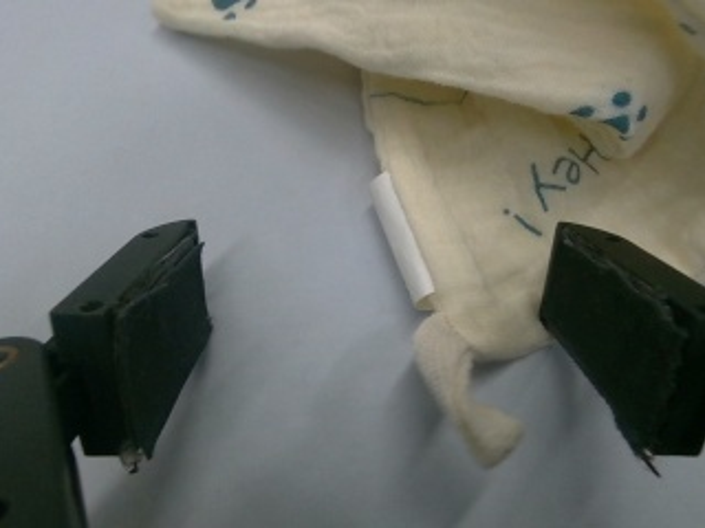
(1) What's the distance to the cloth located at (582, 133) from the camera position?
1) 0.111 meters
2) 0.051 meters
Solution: 1
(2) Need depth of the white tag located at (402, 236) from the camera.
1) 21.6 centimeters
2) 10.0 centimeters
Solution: 2
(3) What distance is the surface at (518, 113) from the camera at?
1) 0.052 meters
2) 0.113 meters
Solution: 2
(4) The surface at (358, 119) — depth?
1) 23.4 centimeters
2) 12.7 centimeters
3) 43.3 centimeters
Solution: 2
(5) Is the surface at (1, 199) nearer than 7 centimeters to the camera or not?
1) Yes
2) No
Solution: 2
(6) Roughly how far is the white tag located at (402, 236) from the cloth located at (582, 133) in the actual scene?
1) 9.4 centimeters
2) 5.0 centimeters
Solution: 2
